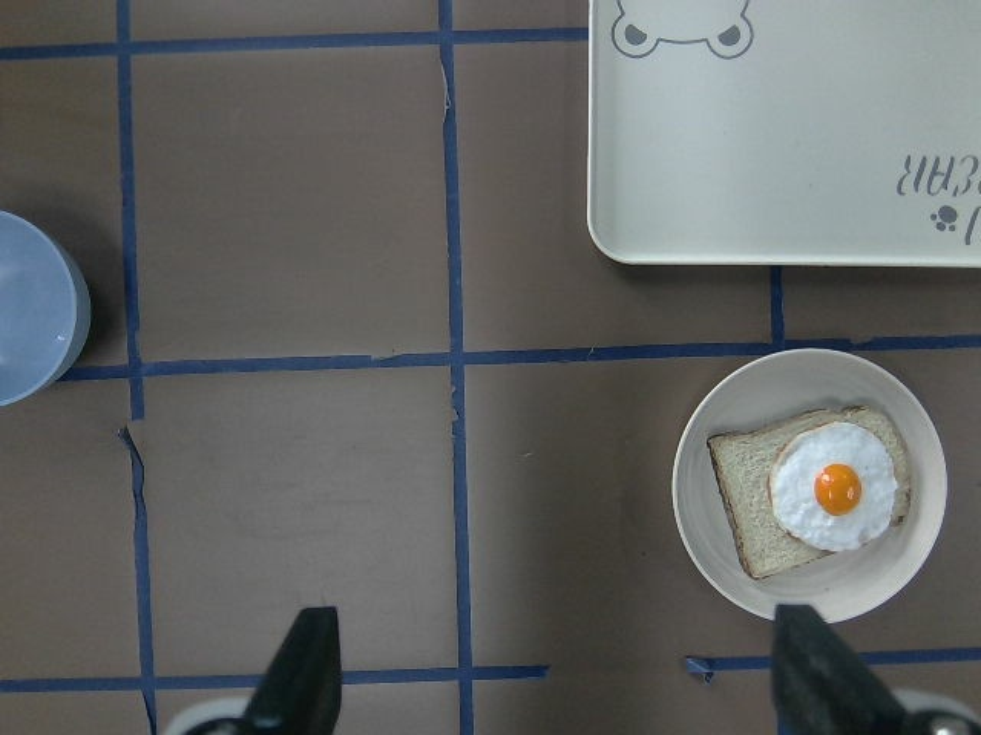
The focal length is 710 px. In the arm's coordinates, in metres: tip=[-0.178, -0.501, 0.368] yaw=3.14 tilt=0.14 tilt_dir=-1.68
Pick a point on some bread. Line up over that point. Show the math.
Bread: pixel (744, 458)
Going straight down, the gripper lands at: (509, 459)
Gap right in the image ~ 0.168 m
Gap up in the image ~ -0.002 m
Image right, in the arm's axes = (cos(yaw), sin(yaw)) = (cos(3.14), sin(3.14)) = (-1.000, 0.002)
Image up, in the arm's axes = (-sin(yaw), cos(yaw)) = (-0.002, -1.000)
Move = gap right * image right + gap up * image up = 0.168 * (-1.000, 0.002) + (-0.002) * (-0.002, -1.000) = (-0.168, 0.002) m
Target = tip + move = (-0.178, -0.501) + (-0.168, 0.002) = (-0.346, -0.499) m
Distance to move = sqrt((-0.168)**2 + 0.002**2) = 0.168 m
Lined up to begin with (within 0.02 m)? 0.168 >= 0.02, so no
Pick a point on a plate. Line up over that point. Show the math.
Plate: pixel (785, 383)
Going straight down, the gripper lands at: (509, 459)
Gap right in the image ~ 0.203 m
Gap up in the image ~ 0.051 m
Image right, in the arm's axes = (cos(yaw), sin(yaw)) = (cos(3.14), sin(3.14)) = (-1.000, 0.002)
Image up, in the arm's axes = (-sin(yaw), cos(yaw)) = (-0.002, -1.000)
Move = gap right * image right + gap up * image up = 0.203 * (-1.000, 0.002) + 0.051 * (-0.002, -1.000) = (-0.203, -0.051) m
Target = tip + move = (-0.178, -0.501) + (-0.203, -0.051) = (-0.381, -0.552) m
Distance to move = sqrt((-0.203)**2 + (-0.051)**2) = 0.209 m
Lined up to begin with (within 0.02 m)? 0.209 >= 0.02, so no
